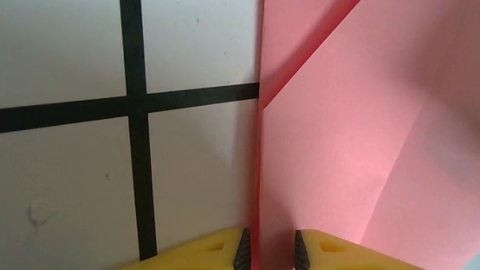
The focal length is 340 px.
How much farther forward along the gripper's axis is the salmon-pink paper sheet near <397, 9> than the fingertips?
1.9 inches

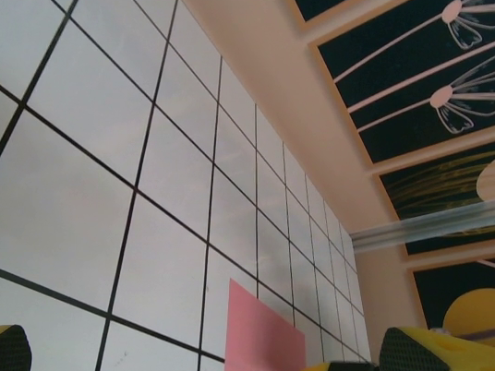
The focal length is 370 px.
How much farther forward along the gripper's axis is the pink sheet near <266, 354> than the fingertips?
8.2 inches

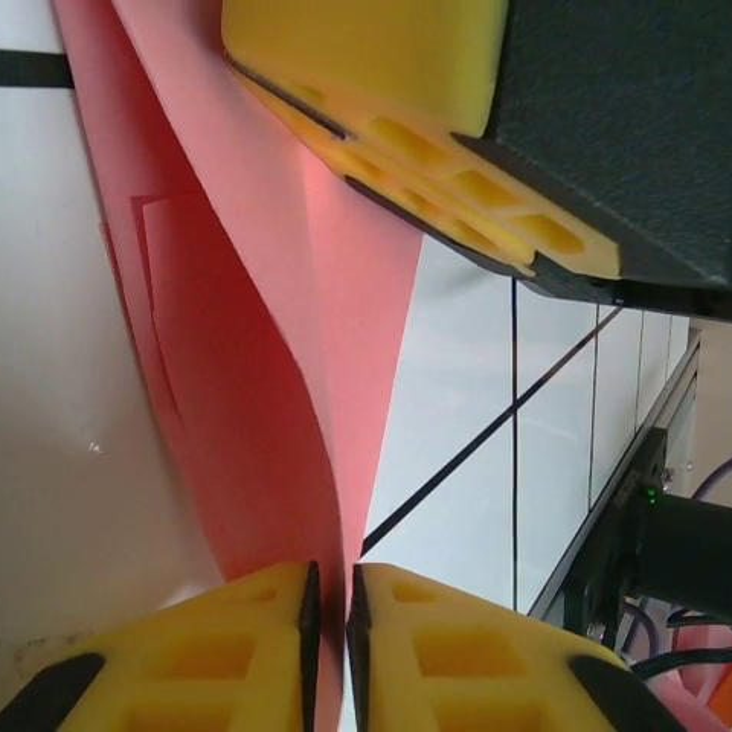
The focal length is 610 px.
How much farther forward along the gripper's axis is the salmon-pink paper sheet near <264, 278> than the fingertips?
1.0 inches

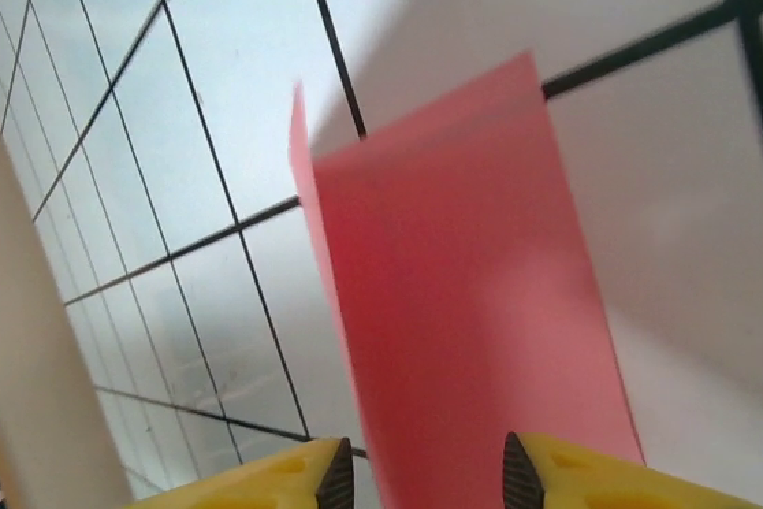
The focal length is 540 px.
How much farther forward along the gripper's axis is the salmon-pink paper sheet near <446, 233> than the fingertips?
2.6 inches

